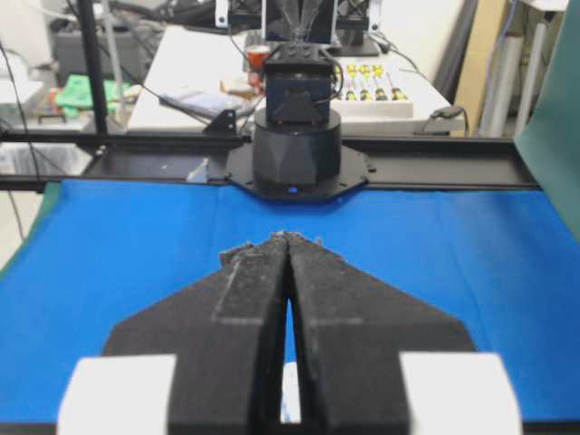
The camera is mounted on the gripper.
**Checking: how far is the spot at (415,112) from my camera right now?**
I'd estimate 43.7 in.

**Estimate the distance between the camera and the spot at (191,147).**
The spot at (191,147) sits about 35.1 in away.

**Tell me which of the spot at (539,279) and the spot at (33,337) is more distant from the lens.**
The spot at (539,279) is the farther one.

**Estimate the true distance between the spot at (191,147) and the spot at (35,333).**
Roughly 17.2 in in a straight line.

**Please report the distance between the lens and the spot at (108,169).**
32.4 in, roughly.

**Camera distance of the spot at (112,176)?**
Maybe 30.7 in.

